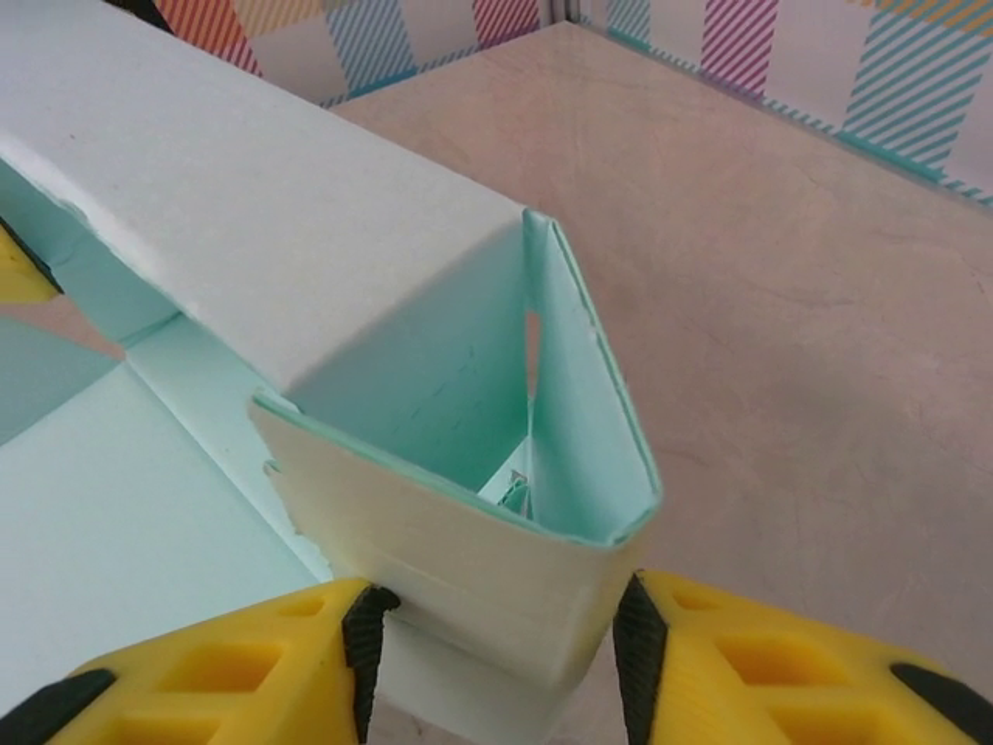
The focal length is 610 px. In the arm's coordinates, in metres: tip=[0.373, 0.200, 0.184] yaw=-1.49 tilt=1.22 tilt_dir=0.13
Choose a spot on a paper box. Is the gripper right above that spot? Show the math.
Paper box: pixel (284, 267)
Going straight down, the gripper lands at: (499, 604)
Error right in the picture ≈ -0.022 m
Error up in the picture ≈ 0.028 m
Picture right, in the arm's axes = (cos(yaw), sin(yaw)) = (cos(-1.49), sin(-1.49)) = (0.081, -0.997)
Picture up, in the arm's axes = (-sin(yaw), cos(yaw)) = (0.997, 0.081)
Move = error right × picture right + error up × picture up = -0.022 × (0.081, -0.997) + 0.028 × (0.997, 0.081) = (0.026, 0.024) m
Goal = tip + move = (0.373, 0.200) + (0.026, 0.024) = (0.399, 0.224) m
Length of the move = √(0.026² + 0.024²) = 0.035 m
Lined up (within 0.02 m)? 0.035 ≥ 0.02, so no
